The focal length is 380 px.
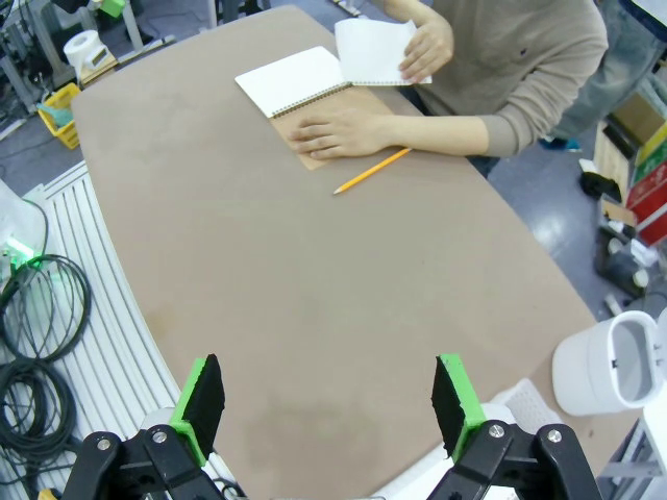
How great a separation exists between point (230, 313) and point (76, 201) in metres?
0.528

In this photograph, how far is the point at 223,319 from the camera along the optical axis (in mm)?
502

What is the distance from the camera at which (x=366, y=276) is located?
543 mm

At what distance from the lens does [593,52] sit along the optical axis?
1.639 ft

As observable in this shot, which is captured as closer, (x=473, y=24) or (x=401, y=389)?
(x=401, y=389)

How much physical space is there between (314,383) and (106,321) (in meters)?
0.430

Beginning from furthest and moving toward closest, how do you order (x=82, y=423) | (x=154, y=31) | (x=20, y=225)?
(x=154, y=31)
(x=20, y=225)
(x=82, y=423)

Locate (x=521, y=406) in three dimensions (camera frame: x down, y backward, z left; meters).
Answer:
(0.195, -0.432, -0.248)

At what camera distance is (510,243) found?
1.916 ft

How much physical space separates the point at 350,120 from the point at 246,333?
0.375 metres

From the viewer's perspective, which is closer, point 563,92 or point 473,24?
point 563,92

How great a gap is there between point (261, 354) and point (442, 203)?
1.214 feet

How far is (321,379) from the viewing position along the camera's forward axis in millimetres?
480

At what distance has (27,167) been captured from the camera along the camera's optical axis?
1545 millimetres

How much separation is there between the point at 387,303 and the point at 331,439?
0.661 ft

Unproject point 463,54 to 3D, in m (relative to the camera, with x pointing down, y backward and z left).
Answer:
(-0.432, -0.689, -0.274)

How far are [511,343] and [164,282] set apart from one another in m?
0.520

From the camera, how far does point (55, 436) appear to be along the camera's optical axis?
50.0 centimetres

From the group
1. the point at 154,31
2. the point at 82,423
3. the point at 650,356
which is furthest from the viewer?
the point at 154,31

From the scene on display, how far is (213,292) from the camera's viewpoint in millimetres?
516

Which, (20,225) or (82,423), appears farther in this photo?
(20,225)

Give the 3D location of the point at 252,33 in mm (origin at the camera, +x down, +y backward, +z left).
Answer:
(-522, -758, 188)

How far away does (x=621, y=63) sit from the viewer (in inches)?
48.64
